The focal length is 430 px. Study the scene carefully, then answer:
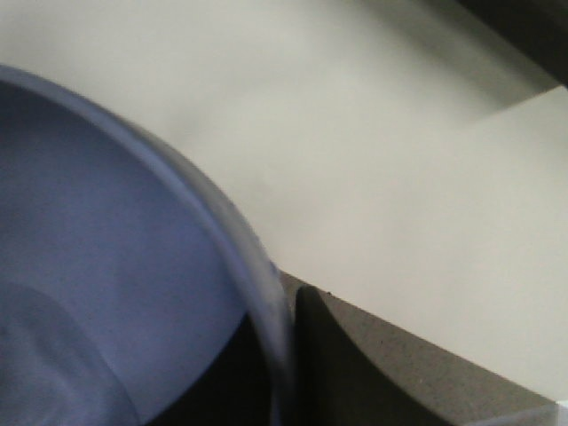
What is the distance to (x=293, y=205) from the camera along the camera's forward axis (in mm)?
403

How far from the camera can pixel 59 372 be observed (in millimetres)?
157

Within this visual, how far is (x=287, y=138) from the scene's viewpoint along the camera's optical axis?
13.50 inches

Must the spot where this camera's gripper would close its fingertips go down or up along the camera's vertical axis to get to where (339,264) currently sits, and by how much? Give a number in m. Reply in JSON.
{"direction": "down", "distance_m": 0.035}

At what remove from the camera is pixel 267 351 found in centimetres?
8.4

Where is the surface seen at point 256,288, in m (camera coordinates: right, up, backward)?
(-0.009, -0.025, -0.127)

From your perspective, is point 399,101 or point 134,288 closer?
point 134,288

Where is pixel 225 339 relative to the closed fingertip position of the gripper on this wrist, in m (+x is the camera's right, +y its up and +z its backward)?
(-0.021, -0.013, -0.026)

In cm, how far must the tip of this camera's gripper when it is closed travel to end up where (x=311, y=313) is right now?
2.2

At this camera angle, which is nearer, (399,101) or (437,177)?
(399,101)

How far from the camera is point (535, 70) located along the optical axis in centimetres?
28.8

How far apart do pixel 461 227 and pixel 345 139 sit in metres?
0.155

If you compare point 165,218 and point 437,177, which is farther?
point 437,177

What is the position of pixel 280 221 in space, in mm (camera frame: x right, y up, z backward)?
(-7, -17, -423)

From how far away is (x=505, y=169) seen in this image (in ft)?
1.155

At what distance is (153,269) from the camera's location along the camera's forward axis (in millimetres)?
153

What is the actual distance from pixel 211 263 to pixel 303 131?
0.207 metres

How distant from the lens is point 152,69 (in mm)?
306

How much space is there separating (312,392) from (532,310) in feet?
1.695

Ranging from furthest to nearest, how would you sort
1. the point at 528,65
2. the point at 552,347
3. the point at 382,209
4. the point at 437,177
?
1. the point at 552,347
2. the point at 382,209
3. the point at 437,177
4. the point at 528,65

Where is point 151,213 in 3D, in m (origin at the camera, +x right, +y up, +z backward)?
(-0.047, -0.003, -0.151)

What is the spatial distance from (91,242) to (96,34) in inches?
7.50

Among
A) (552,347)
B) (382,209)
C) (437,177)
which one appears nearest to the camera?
(437,177)

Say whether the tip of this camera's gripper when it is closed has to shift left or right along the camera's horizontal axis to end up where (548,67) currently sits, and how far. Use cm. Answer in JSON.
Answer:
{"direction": "right", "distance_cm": 13.2}

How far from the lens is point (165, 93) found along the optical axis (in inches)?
12.65

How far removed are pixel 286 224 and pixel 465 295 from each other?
0.229 m

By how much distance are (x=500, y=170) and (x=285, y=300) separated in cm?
29.5
